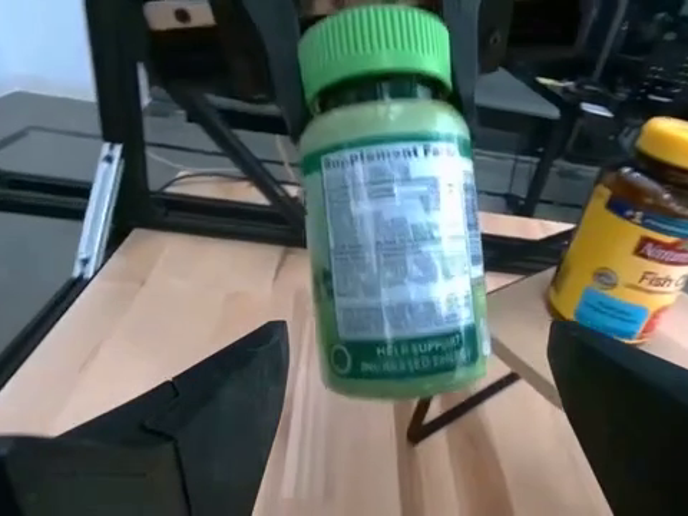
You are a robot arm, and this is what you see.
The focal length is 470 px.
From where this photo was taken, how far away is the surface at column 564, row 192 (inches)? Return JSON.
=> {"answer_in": 120.3}
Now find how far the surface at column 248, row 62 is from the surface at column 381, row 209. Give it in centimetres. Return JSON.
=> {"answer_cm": 8.6}
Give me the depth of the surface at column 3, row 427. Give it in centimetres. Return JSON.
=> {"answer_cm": 36.0}
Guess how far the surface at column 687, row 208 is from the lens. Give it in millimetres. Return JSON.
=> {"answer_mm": 235}
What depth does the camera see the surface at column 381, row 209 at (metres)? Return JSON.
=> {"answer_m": 0.127}
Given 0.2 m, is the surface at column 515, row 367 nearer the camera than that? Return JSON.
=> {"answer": false}
